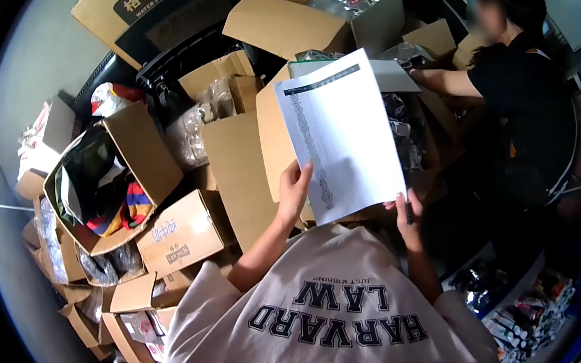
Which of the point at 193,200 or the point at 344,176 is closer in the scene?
the point at 344,176

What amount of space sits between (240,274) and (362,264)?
0.210 meters

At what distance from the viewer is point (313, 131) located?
415 millimetres

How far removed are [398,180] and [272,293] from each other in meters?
0.294

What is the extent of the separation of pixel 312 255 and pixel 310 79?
335mm

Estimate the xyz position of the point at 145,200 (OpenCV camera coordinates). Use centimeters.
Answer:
(-56.7, 7.5, 70.7)

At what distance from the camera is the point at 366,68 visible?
327 millimetres

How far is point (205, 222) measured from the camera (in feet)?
2.204

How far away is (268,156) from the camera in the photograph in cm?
56.7

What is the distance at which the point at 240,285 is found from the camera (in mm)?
337

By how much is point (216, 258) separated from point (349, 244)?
62.9cm

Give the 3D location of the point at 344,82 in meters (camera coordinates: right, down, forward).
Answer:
(0.098, -0.186, 0.367)

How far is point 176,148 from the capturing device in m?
0.770

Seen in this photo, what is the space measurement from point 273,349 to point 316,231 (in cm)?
26.6

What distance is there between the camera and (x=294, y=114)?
412 mm

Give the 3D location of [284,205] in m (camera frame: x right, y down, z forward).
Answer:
(-0.011, 0.042, 0.382)

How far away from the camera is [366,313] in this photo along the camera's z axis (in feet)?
0.705

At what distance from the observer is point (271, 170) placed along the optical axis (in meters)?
0.561

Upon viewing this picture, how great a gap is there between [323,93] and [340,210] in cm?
23.3
